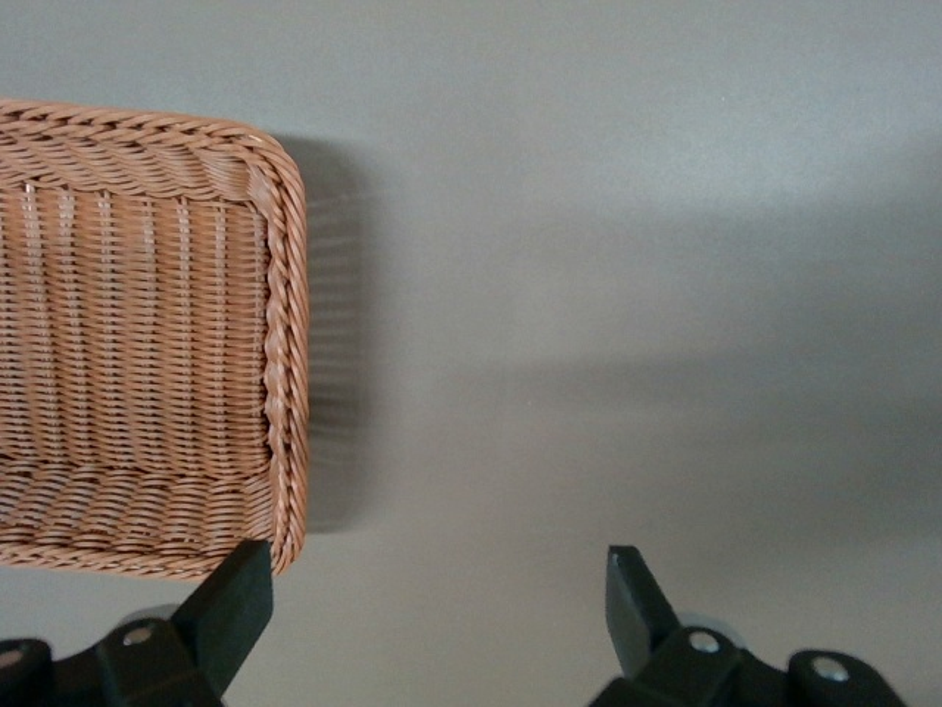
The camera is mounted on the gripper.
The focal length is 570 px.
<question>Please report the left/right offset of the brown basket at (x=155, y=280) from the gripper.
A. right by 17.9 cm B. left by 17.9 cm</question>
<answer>B</answer>
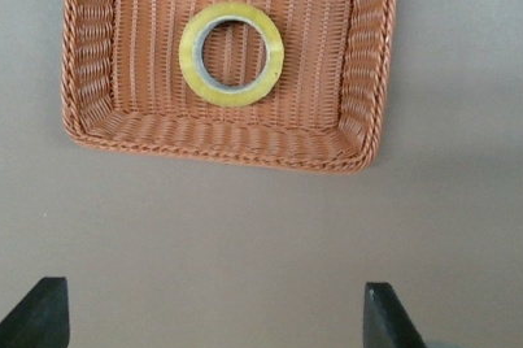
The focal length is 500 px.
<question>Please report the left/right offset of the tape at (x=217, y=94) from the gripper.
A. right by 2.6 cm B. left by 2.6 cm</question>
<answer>B</answer>
